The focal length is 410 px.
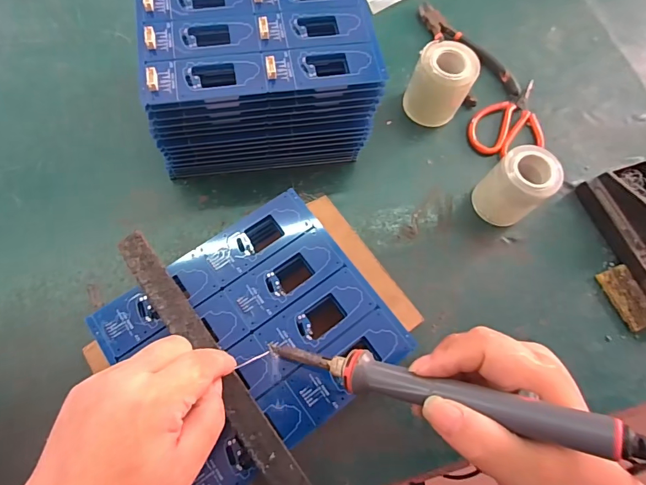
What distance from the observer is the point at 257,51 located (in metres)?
0.324

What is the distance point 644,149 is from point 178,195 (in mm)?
495

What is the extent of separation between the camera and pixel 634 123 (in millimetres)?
493

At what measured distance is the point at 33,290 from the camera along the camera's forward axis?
0.351 metres

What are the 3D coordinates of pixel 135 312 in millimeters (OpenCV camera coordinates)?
(-143, 53, 301)

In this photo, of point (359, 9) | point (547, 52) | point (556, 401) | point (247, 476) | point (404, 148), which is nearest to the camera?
point (556, 401)

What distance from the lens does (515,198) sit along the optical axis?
0.381 m

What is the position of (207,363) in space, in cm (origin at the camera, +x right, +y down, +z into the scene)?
(-6.8, 7.0, 23.4)

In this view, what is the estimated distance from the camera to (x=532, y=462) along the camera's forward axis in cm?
20.9

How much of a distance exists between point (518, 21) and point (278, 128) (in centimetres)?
37.8

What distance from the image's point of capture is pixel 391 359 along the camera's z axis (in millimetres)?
312

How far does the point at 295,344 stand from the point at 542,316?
239mm

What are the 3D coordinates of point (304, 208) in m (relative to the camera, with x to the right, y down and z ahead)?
(-0.017, -0.028, 0.346)

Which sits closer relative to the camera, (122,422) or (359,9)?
(122,422)

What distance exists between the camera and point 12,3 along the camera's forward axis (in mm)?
456

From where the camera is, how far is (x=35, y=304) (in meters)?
0.346

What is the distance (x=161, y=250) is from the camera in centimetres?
36.4

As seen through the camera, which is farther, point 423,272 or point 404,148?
point 404,148

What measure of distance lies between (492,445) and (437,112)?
0.333 metres

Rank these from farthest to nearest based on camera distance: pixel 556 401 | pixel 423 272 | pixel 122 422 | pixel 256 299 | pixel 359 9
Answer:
pixel 423 272 > pixel 359 9 > pixel 256 299 > pixel 556 401 > pixel 122 422

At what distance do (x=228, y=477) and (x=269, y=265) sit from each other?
15.2 centimetres

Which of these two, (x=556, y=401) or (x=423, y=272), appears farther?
(x=423, y=272)

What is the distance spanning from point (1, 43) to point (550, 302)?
0.632m
